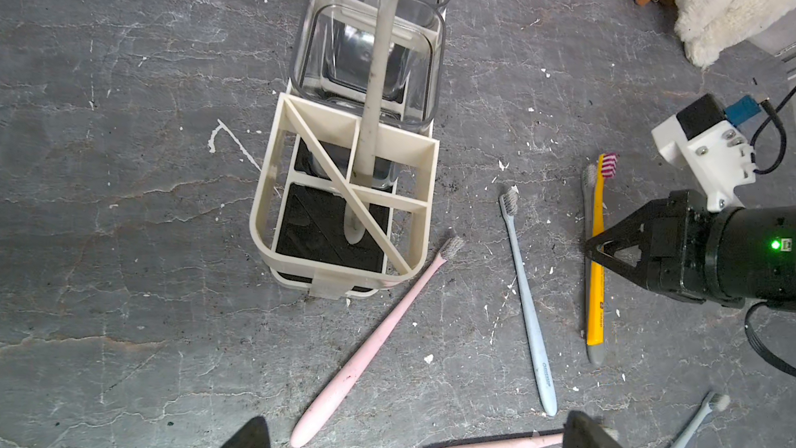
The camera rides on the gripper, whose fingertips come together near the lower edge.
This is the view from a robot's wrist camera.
[request] Are my fingertips within 0.7 m of the yellow brush seen at (609, 159)? Format: JSON
[reply] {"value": true}
[request] Determine the left-right offset of the grey toothbrush seen at (509, 200) from the fingertips. Give it in m. Format: JSON Count right as positive.
[reply] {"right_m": 0.084}
[request] How far in front of the end effector tip, along its axis, is the grey toothbrush seen at (509, 200), in m? Format: JSON
[reply] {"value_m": 0.236}
